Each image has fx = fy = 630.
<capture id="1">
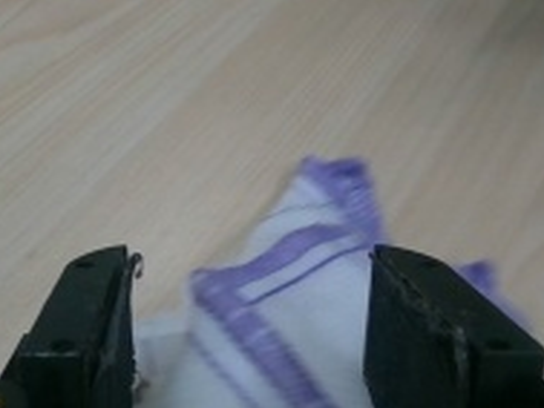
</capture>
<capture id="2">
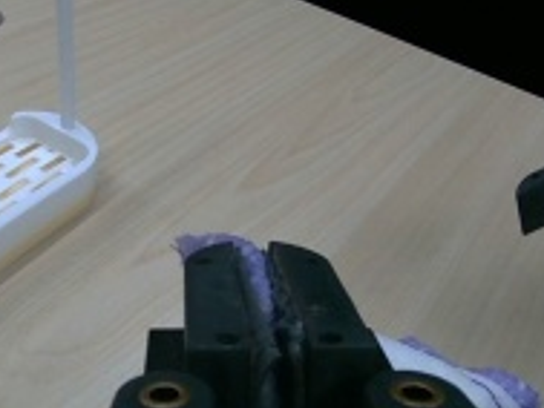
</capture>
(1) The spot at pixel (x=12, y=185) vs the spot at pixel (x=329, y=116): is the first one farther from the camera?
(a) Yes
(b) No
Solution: (b) No
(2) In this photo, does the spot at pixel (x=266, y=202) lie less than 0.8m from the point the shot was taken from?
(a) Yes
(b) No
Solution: (a) Yes
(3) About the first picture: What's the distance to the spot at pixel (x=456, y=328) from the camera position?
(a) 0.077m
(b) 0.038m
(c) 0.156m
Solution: (a) 0.077m
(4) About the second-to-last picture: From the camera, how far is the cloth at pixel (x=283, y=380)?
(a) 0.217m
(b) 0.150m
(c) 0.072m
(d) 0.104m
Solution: (b) 0.150m
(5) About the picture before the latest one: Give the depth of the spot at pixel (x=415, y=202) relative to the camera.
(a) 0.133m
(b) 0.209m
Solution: (b) 0.209m
